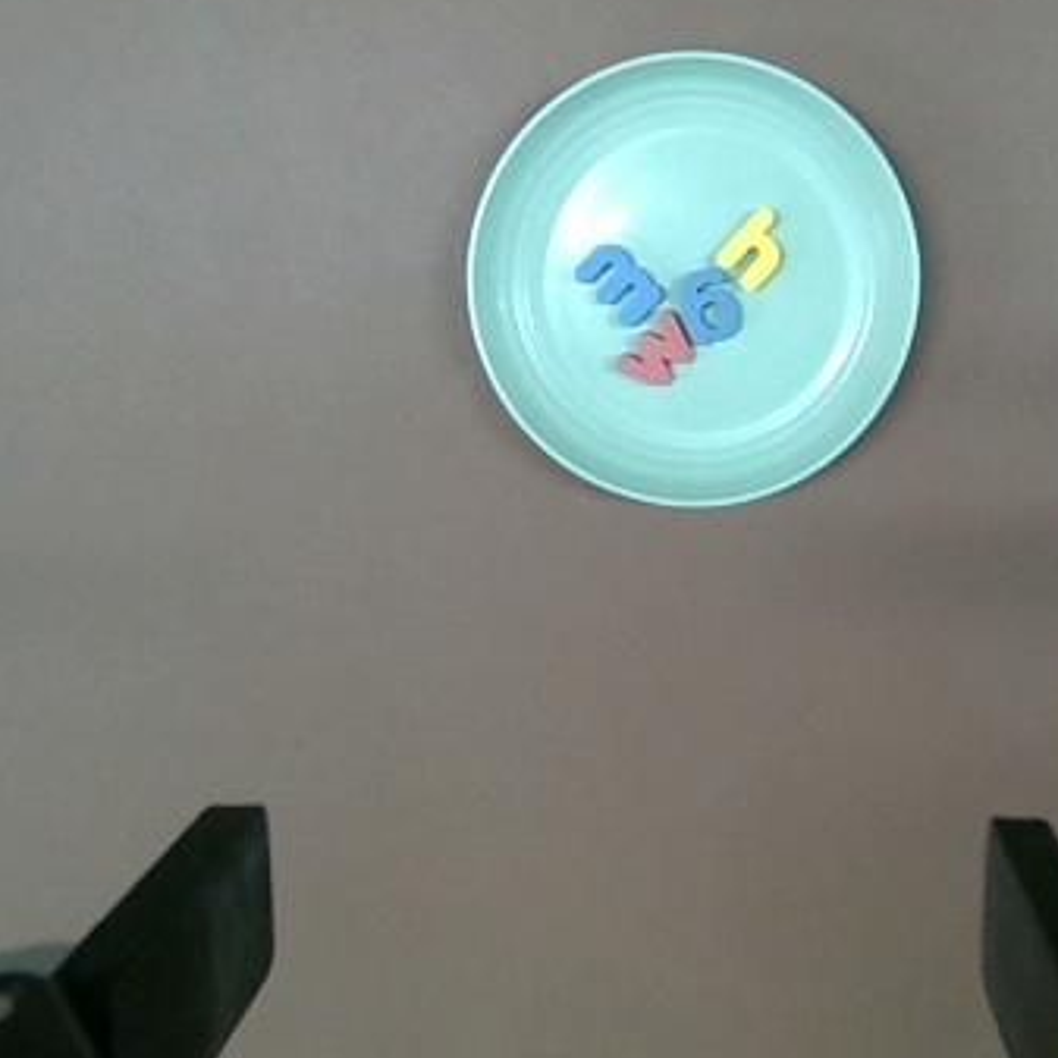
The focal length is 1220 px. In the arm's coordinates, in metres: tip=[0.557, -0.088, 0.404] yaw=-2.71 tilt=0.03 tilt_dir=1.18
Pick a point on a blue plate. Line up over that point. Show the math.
Blue plate: pixel (692, 372)
Going straight down, the gripper lands at: (703, 460)
Error right in the picture ≈ -0.004 m
Error up in the picture ≈ 0.041 m
Picture right, in the arm's axes = (cos(yaw), sin(yaw)) = (cos(-2.71), sin(-2.71)) = (-0.908, -0.418)
Picture up, in the arm's axes = (-sin(yaw), cos(yaw)) = (0.418, -0.908)
Move = error right × picture right + error up × picture up = -0.004 × (-0.908, -0.418) + 0.041 × (0.418, -0.908) = (0.021, -0.036) m
Goal = tip + move = (0.557, -0.088) + (0.021, -0.036) = (0.578, -0.124) m
Distance to move = √(0.021² + (-0.036)²) = 0.042 m
Already lined up (within 0.02 m)? 0.042 ≥ 0.02, so no
